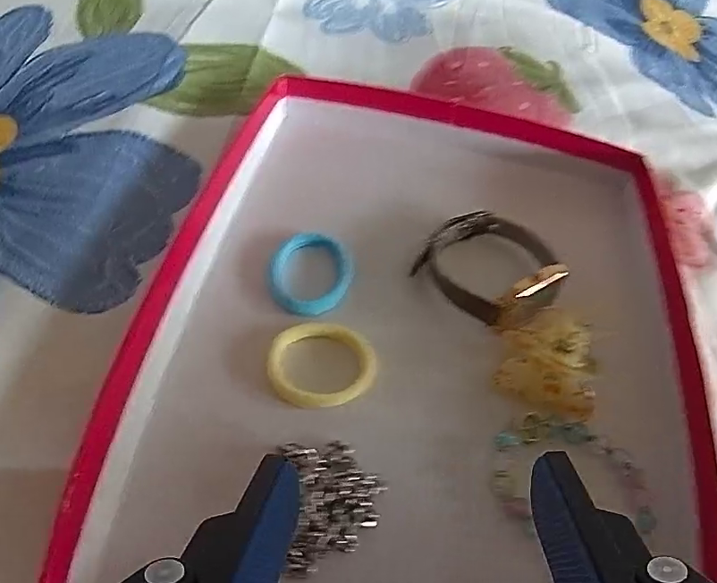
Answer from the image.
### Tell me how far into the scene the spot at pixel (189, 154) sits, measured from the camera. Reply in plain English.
265 millimeters from the camera.

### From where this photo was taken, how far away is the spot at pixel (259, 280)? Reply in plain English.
231 millimeters, roughly.

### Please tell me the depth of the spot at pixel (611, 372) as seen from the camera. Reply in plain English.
Somewhere near 216 millimeters.

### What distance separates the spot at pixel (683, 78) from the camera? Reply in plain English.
Roughly 420 millimeters from the viewpoint.

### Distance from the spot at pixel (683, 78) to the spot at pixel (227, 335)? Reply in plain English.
Estimated: 460 millimeters.

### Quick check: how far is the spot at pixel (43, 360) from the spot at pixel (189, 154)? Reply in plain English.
I get 128 millimeters.

